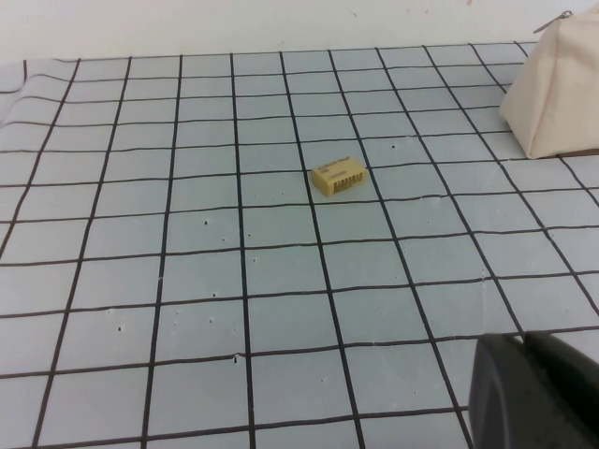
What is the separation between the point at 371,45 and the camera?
61.3cm

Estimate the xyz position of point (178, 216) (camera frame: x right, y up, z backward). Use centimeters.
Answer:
(-8.1, 1.1, -39.2)

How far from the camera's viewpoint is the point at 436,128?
1.594 ft

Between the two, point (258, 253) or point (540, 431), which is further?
point (258, 253)

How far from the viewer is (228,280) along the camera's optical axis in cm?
34.5

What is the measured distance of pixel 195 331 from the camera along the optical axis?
0.32m

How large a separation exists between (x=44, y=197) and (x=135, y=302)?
131mm

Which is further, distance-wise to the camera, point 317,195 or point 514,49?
point 514,49

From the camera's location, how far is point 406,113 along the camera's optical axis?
1.657 feet

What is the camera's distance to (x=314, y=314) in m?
0.33

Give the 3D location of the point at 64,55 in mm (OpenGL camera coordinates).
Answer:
(-236, 180, -581)

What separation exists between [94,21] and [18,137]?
0.17m

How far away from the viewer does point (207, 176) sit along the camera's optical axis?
1.408ft

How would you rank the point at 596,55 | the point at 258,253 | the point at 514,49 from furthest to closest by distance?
1. the point at 514,49
2. the point at 596,55
3. the point at 258,253

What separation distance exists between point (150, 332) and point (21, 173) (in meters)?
0.20

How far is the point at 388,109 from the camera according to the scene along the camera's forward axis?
0.51m

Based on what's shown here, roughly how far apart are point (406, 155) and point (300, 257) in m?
0.15

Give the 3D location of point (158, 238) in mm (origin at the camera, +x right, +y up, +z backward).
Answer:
(-91, -4, -374)

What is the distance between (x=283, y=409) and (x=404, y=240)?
0.486ft

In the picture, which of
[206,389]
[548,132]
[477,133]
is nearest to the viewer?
[206,389]

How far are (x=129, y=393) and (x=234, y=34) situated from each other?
417mm

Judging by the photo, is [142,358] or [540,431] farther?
[142,358]

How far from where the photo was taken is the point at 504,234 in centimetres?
38.1
